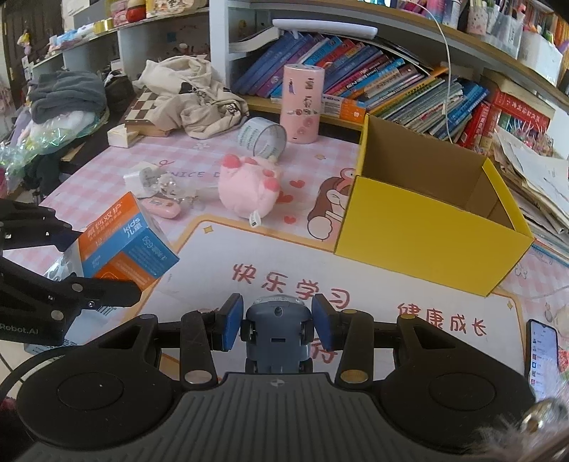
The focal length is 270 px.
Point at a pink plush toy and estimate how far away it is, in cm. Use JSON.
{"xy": [249, 186], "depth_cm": 32.0}
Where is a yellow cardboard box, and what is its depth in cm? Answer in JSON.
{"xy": [431, 210], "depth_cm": 23.2}
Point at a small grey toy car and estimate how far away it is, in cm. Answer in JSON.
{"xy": [277, 328], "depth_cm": 13.1}
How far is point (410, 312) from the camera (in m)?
0.27
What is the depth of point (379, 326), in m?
0.09
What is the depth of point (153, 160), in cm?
47.8
